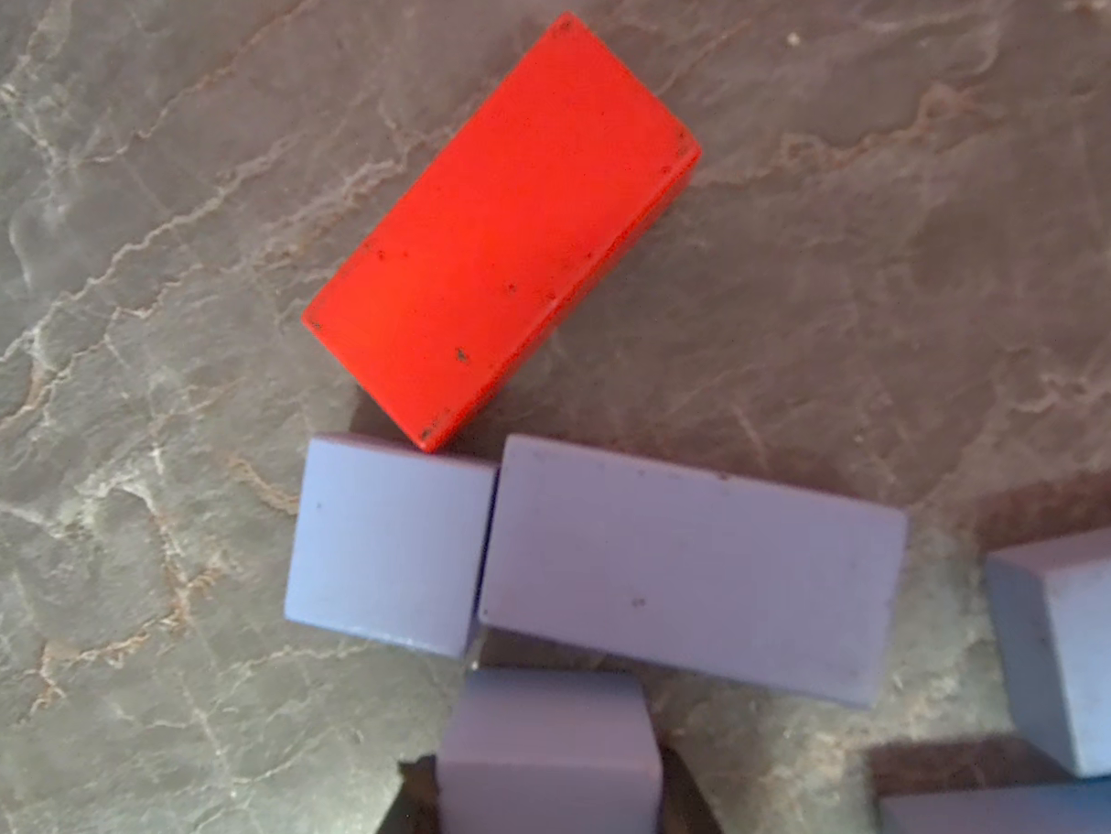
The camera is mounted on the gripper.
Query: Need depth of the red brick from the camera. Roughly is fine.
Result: 9 centimeters.
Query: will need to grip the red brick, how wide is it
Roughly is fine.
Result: 3 centimeters.
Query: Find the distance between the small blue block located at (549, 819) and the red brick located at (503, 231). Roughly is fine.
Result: 8 centimeters.
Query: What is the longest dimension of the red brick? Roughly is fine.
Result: 6 centimeters.
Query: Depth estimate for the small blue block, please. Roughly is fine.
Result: 8 centimeters.
